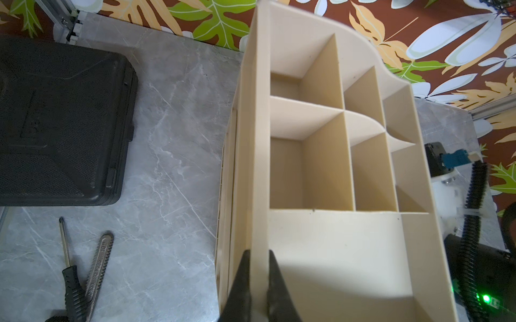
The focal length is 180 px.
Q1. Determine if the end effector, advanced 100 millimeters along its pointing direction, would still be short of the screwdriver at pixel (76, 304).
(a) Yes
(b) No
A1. b

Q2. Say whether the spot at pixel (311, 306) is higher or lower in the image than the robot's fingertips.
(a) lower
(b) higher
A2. a

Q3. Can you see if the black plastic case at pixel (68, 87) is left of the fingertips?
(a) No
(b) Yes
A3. b

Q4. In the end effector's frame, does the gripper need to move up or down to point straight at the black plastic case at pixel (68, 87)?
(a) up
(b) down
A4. a

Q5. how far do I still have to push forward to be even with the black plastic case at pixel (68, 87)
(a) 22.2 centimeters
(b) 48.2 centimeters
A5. a

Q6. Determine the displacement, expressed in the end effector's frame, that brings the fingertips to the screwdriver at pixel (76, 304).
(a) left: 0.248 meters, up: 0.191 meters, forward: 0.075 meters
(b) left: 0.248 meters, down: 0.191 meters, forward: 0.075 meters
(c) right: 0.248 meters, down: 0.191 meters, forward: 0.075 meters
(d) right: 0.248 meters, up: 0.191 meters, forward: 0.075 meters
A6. b

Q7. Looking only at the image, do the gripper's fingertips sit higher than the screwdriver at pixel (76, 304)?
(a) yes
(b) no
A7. a

